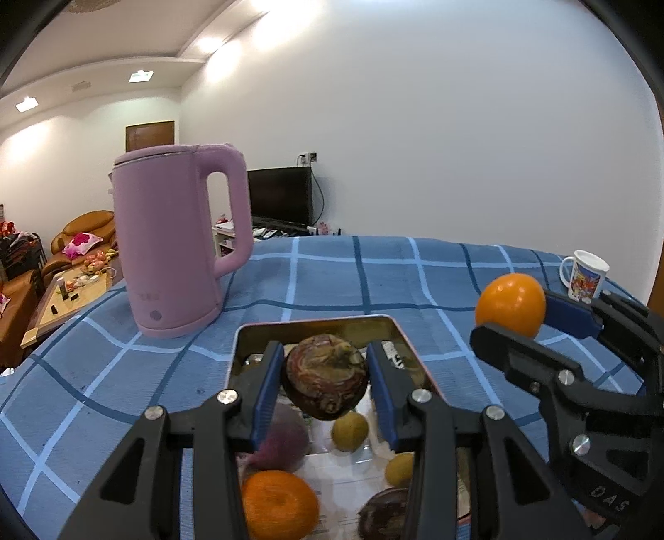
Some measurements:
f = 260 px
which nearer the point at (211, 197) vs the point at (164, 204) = point at (164, 204)
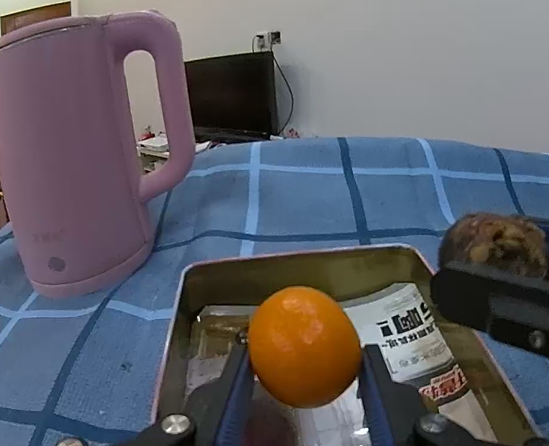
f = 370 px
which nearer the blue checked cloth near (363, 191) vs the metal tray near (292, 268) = metal tray
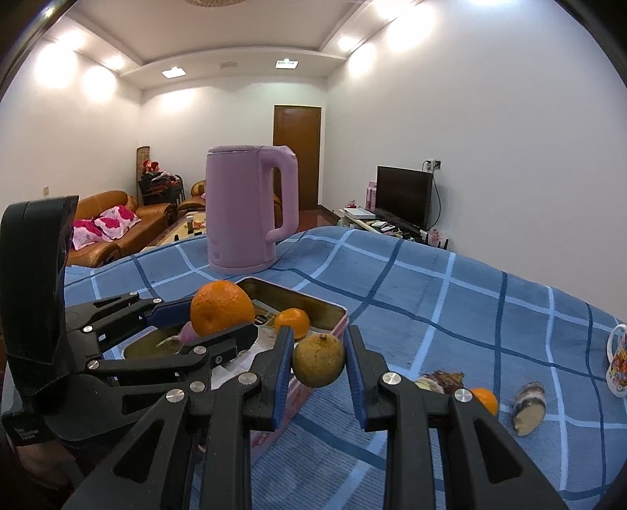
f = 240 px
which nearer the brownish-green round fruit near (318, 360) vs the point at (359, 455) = brownish-green round fruit near (318, 360)
